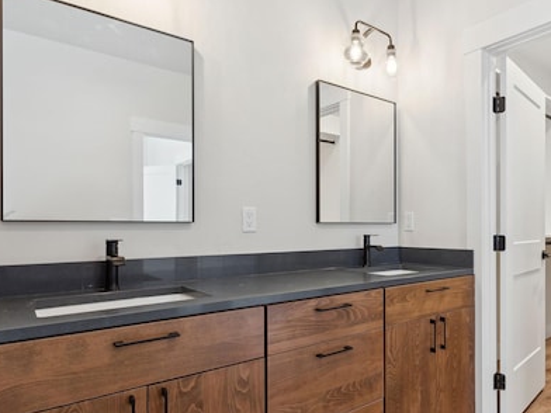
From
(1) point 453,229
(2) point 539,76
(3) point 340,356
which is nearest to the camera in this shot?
(3) point 340,356

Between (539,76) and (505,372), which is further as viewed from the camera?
(539,76)

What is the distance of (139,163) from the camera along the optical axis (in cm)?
177

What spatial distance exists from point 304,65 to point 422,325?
1466mm

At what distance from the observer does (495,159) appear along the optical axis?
2.06m

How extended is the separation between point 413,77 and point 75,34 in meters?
1.78

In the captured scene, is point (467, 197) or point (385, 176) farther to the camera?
point (385, 176)

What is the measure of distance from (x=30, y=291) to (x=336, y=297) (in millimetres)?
1061

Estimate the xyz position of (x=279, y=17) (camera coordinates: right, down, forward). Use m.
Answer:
(0.03, -0.96, 2.13)

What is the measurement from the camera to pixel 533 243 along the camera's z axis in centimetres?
230

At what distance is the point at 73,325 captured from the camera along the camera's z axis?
1.10 metres

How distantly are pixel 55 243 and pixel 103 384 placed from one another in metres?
0.67

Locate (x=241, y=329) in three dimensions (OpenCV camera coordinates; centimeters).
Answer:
(-10, 39, 133)

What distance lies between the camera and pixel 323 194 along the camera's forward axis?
2.22 meters

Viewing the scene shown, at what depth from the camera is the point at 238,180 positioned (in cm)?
198

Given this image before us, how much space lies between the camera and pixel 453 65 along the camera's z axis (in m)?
2.21

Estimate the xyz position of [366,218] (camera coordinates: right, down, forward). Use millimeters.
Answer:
(547, 72, 2365)

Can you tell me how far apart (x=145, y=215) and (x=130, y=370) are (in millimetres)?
725

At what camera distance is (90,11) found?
1.69 metres

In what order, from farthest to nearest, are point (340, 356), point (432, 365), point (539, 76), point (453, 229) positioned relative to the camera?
point (539, 76) → point (453, 229) → point (432, 365) → point (340, 356)

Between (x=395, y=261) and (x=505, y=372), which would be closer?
(x=505, y=372)

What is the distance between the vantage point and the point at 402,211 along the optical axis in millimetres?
2502

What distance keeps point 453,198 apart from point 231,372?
1547mm
